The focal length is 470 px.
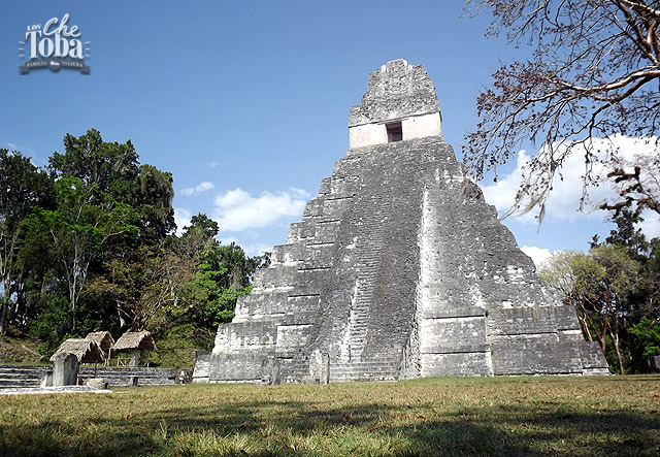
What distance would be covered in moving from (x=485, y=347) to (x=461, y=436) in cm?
1093

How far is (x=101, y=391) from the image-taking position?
8.87m

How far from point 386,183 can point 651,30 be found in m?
12.4

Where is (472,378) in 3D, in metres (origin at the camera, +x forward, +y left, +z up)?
(11.83, -3.56, -3.73)

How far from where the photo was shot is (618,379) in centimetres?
1018

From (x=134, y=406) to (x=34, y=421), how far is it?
1.48 m

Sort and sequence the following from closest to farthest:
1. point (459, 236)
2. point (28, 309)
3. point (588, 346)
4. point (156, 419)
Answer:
point (156, 419) < point (588, 346) < point (459, 236) < point (28, 309)

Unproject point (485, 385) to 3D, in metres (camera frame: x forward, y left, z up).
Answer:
(8.46, -2.77, -2.79)

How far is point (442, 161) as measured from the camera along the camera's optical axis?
1875cm

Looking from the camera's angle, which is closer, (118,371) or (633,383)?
(633,383)

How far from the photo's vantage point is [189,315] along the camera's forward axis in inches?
1130

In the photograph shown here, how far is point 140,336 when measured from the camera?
65.5 ft

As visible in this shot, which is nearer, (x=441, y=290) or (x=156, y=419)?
(x=156, y=419)

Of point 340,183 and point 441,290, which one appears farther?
point 340,183

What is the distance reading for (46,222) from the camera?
79.9 ft

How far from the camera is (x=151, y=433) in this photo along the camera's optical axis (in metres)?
3.05

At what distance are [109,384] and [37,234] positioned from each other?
13821mm

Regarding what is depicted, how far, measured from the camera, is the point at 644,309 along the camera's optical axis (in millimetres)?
27000

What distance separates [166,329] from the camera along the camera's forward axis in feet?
89.1

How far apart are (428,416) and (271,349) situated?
11333mm

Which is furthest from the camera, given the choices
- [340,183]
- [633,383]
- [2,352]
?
[2,352]

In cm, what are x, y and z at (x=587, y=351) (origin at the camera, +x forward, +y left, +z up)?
(1268, -688, -328)

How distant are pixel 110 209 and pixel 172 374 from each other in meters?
14.3
